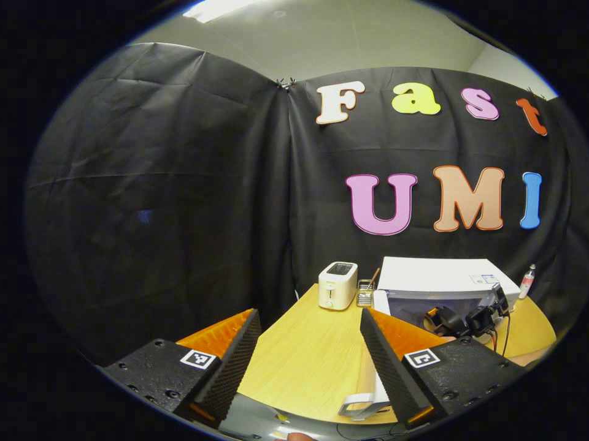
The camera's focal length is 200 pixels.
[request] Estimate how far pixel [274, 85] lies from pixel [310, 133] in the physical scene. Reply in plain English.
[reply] A string stretched from pixel [310, 133] to pixel [274, 85] would measure 44.4 cm.
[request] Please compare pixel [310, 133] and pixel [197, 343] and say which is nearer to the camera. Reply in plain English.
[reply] Pixel [310, 133] and pixel [197, 343] differ in depth, and the closer of them is pixel [197, 343].
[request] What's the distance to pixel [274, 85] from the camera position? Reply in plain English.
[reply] Along the camera's viewing axis, pixel [274, 85] is 89.8 cm out.
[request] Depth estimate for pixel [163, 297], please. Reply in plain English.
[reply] The image puts pixel [163, 297] at a depth of 45.5 cm.
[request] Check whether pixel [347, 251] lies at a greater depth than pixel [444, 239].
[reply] yes
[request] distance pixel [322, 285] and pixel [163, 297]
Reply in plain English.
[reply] Pixel [163, 297] lies at a distance from pixel [322, 285] of about 53.2 cm.
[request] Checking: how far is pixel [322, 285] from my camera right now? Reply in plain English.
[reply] From the lens, pixel [322, 285] is about 64.0 cm away.
